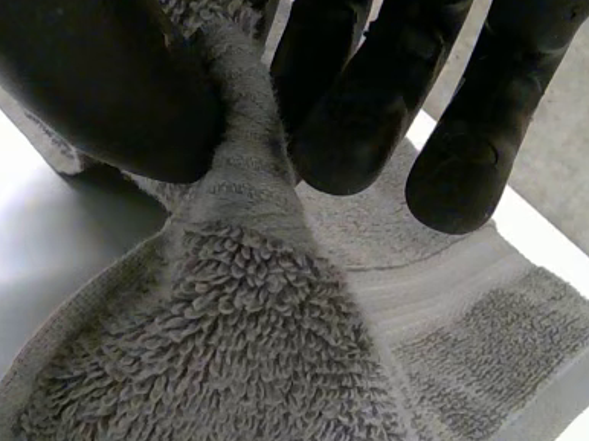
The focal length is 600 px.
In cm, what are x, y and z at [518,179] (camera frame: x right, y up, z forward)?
(23.9, 4.4, 65.7)

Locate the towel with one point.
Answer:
[223,395]

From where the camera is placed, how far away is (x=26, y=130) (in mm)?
331

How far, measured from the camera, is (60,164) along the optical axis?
0.329 metres

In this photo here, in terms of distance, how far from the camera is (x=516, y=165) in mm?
656

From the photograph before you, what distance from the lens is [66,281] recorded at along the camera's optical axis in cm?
29.5

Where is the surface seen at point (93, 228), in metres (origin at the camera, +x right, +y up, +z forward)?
(-0.110, -0.004, 0.323)

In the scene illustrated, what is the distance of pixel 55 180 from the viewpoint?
1.082 feet

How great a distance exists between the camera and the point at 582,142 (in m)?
0.623

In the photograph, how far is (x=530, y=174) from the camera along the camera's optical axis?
65.1 cm

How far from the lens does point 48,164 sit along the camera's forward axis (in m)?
0.334
